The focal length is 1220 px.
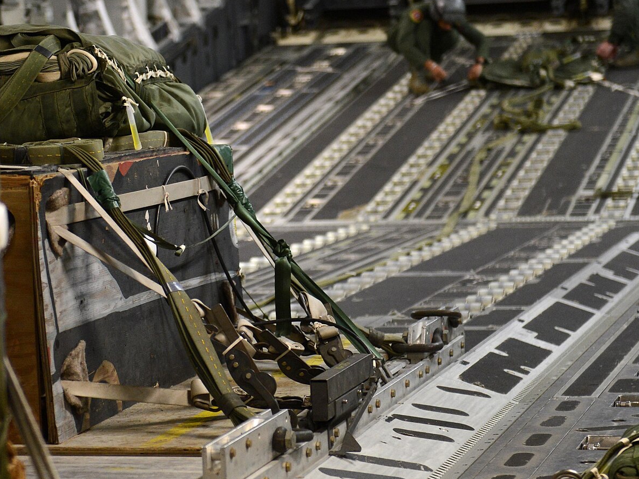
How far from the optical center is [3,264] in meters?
3.27

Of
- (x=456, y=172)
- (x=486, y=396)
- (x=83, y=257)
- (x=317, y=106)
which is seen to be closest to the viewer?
(x=83, y=257)

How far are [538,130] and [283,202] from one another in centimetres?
233

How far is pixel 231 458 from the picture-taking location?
2886 millimetres

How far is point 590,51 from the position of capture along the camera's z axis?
11612mm

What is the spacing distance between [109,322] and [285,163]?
650 cm

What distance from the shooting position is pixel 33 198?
10.4 feet

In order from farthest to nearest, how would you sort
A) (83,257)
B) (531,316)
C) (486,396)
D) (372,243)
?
(372,243)
(531,316)
(486,396)
(83,257)

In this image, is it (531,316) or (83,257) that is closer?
(83,257)

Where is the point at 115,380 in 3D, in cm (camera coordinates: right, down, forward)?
(-59, 41, 352)

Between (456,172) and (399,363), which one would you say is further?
(456,172)

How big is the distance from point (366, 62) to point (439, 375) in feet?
27.7

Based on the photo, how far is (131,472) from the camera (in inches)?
120

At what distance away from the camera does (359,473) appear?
3.31 meters

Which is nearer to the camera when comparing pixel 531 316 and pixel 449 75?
pixel 531 316

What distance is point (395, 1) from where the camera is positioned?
13138 millimetres

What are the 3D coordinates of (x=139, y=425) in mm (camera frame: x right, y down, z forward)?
(-514, 531, 3475)

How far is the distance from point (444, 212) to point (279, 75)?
401 centimetres

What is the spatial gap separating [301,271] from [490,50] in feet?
28.1

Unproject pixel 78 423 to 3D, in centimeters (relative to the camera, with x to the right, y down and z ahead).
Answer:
(-67, 51, 337)

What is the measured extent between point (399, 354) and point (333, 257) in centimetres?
323

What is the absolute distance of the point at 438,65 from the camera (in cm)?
1159

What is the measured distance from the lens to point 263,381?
135 inches
